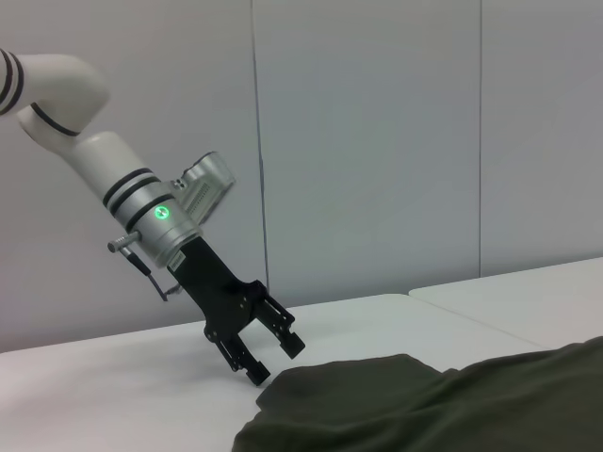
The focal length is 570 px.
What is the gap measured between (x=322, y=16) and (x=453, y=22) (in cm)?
22.8

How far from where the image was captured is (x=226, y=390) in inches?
22.22

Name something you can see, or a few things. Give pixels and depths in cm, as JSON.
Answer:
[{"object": "pale panelled wall", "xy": [377, 142], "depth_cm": 92.7}]

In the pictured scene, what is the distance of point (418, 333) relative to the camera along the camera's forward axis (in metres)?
0.708

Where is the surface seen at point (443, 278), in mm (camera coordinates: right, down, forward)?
(240, 89, 1006)

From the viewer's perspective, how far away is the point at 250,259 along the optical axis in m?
0.883

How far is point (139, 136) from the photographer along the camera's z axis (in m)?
0.803

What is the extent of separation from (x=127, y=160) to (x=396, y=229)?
520 millimetres

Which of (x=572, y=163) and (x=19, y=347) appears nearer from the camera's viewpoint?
(x=19, y=347)

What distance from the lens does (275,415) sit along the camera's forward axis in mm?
494

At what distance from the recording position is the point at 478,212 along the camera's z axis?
3.316 ft

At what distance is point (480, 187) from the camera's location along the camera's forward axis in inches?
39.57

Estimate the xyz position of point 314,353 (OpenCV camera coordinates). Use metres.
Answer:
(0.009, 0.145, 0.657)

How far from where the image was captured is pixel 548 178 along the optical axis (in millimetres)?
1048

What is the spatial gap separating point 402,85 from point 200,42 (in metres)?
0.328

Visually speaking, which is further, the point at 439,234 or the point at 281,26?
the point at 439,234

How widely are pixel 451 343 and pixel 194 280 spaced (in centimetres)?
31.3

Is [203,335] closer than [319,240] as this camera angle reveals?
Yes
